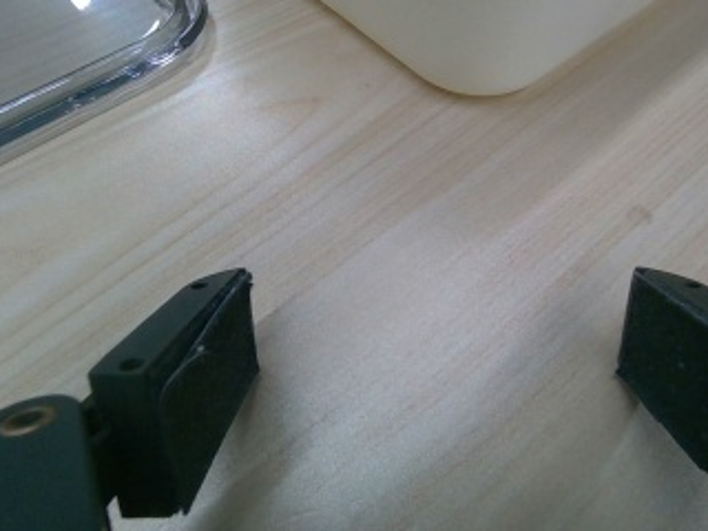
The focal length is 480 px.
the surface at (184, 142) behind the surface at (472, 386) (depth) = 3.7 cm
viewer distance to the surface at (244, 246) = 12.1 cm
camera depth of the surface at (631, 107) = 13.5 cm
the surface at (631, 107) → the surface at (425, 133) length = 6.2 cm
